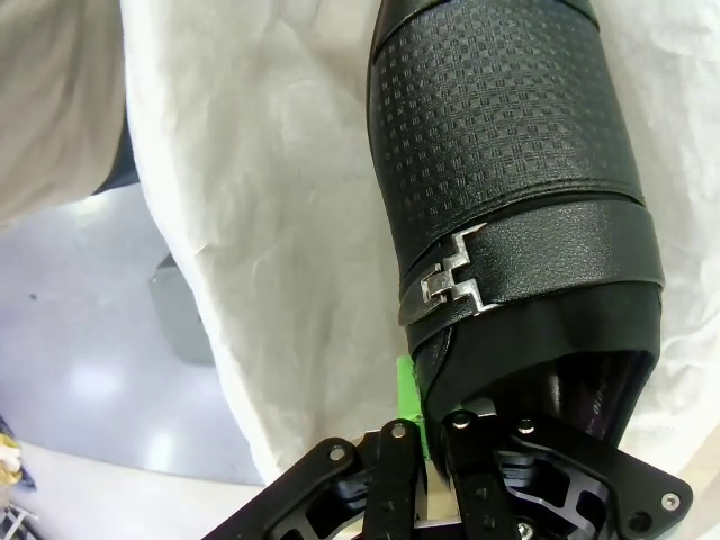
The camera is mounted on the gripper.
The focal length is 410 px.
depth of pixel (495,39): 10.5 centimetres
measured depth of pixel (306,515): 9.0 centimetres
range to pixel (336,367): 23.0 centimetres
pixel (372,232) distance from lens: 24.7 centimetres
